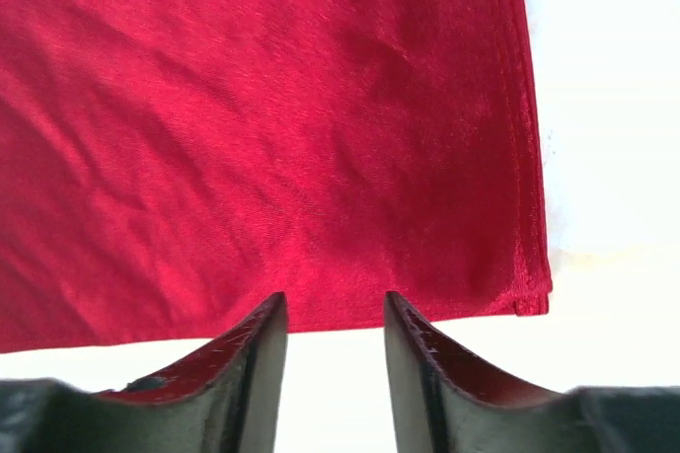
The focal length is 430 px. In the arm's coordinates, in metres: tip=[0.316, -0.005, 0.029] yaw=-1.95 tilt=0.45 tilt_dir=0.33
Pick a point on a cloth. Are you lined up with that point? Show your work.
Cloth: at (199, 155)
Spot straight below the gripper: (351, 267)
Offset right in the image ≈ -0.059 m
Offset up in the image ≈ 0.039 m
Image right, in the arm's axes = (cos(yaw), sin(yaw)) = (cos(-1.95), sin(-1.95)) = (-0.370, -0.929)
Image up, in the arm's axes = (-sin(yaw), cos(yaw)) = (0.929, -0.370)
Move = offset right × image right + offset up × image up = -0.059 × (-0.370, -0.929) + 0.039 × (0.929, -0.370) = (0.058, 0.040) m
Target = tip + move = (0.316, -0.005) + (0.058, 0.040) = (0.374, 0.035) m
Distance to move = √(0.058² + 0.040²) = 0.070 m
Lined up (within 0.02 m)? 0.070 ≥ 0.02, so no
